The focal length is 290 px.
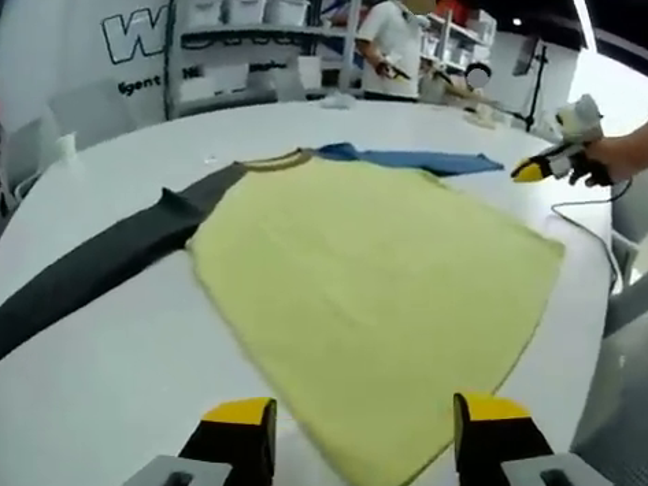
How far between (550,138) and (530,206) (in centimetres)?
285.5

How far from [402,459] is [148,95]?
274.7cm

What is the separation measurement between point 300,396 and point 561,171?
46.3 cm

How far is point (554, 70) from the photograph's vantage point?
3371mm

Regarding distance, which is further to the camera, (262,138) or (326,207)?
(262,138)

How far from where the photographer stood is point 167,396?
0.461 ft

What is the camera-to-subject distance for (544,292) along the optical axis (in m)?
0.224

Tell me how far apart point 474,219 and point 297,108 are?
0.841 m

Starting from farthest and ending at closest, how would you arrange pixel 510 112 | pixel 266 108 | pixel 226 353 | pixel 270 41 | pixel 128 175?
pixel 270 41 > pixel 510 112 > pixel 266 108 > pixel 128 175 > pixel 226 353

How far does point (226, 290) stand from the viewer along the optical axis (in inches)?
8.53

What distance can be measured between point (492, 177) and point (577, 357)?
0.435 meters

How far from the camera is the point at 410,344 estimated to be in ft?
0.593

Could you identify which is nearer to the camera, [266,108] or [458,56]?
[266,108]

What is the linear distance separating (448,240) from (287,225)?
17.1cm

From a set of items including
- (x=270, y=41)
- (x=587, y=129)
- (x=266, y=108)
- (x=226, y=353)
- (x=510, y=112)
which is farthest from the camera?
(x=270, y=41)

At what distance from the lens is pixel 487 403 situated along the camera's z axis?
0.269 feet

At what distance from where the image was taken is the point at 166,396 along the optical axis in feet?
0.460

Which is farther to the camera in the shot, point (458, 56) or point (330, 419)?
point (458, 56)

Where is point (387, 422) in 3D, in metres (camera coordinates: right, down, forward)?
(0.032, 0.099, 0.135)

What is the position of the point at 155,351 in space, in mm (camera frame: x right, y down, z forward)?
(-119, 70, 166)

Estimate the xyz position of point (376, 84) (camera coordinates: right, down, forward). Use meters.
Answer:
(0.259, -0.906, 1.457)

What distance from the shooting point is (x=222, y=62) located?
7.093 feet

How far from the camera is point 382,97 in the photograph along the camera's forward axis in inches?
58.66
